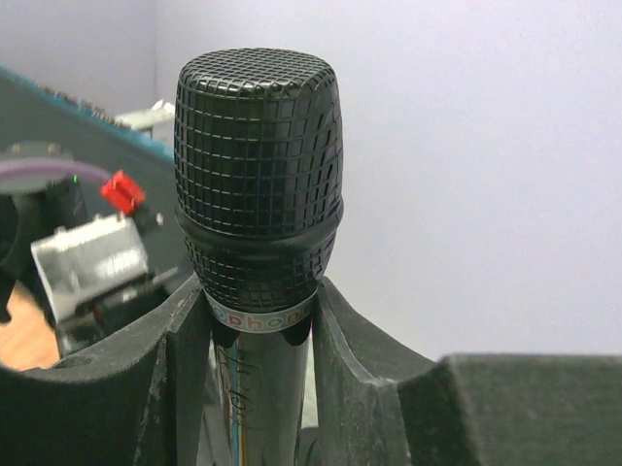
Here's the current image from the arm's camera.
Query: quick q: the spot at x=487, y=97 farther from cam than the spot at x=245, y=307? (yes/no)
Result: Yes
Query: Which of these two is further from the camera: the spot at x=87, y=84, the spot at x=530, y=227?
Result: The spot at x=87, y=84 is deeper.
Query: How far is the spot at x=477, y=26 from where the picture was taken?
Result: Estimated at 433 millimeters.
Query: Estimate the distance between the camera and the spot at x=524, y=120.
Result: Looks like 432 millimeters.
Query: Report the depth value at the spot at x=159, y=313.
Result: The spot at x=159, y=313 sits about 104 millimeters away.
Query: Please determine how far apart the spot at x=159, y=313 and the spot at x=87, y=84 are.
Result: Around 829 millimeters.
